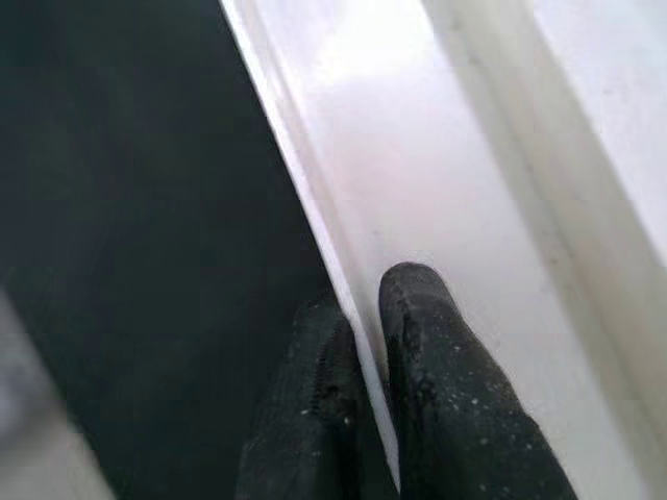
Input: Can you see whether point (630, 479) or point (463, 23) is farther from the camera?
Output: point (463, 23)
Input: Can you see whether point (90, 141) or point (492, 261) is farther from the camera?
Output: point (90, 141)
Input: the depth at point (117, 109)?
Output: 137 millimetres
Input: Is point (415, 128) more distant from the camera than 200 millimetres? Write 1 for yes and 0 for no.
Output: 0
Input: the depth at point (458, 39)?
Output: 124 millimetres
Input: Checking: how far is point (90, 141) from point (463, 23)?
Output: 122 millimetres
